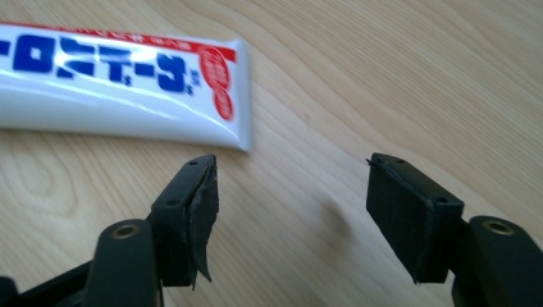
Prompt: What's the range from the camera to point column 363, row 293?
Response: 110 millimetres

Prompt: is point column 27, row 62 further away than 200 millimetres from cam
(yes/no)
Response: no

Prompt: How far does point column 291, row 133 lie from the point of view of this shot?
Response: 135 millimetres

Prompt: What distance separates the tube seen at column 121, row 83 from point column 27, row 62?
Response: 32 millimetres

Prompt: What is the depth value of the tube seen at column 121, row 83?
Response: 108 millimetres

